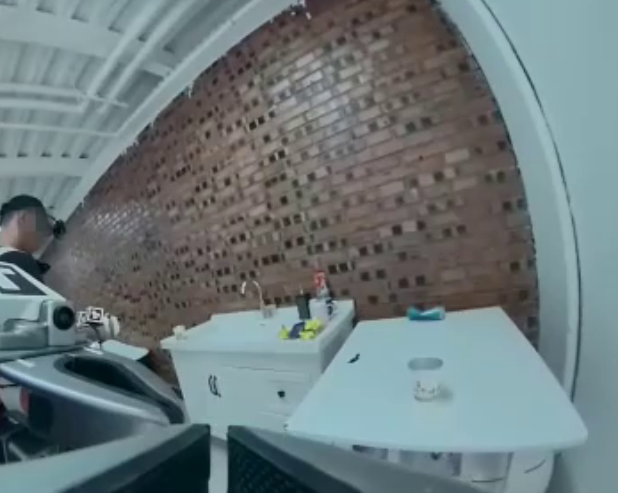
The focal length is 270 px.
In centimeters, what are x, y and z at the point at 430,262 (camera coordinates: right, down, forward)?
(57.0, 6.4, 128.4)

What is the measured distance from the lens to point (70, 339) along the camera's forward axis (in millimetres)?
128

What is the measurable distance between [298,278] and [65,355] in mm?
1454

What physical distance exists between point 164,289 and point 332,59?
6.855ft

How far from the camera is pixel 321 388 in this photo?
688 millimetres

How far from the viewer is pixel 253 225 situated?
165.8 centimetres

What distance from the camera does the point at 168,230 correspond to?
198.6 cm

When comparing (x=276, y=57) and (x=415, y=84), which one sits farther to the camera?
(x=276, y=57)

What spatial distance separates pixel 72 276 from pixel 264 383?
4.035m

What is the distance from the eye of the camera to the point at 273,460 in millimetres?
71

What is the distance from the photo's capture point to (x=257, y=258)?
1.669m

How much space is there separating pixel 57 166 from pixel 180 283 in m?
2.348

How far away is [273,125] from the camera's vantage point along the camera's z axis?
1538 millimetres

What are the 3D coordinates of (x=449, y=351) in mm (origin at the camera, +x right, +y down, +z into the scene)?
(445, 301, 787)

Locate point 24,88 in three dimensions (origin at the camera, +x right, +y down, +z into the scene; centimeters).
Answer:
(-196.0, -133.8, 114.4)

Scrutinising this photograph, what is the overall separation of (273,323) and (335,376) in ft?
2.598

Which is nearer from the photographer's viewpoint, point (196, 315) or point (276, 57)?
point (276, 57)

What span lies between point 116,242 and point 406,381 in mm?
2869

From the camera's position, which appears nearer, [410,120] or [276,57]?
[410,120]

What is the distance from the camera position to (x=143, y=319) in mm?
2262

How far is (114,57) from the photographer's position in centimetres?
129.8
